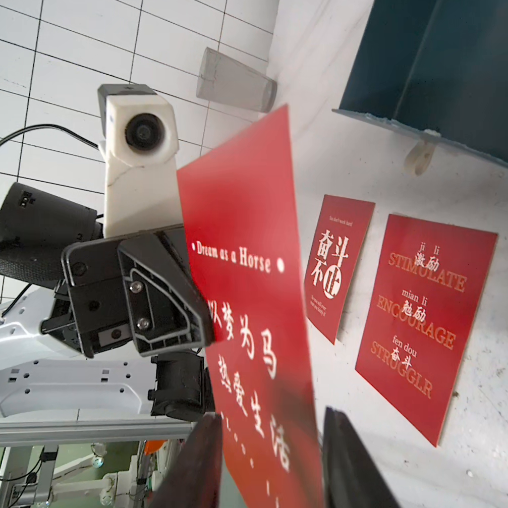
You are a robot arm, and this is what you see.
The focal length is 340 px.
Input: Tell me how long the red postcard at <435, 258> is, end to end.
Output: 5.5 in.
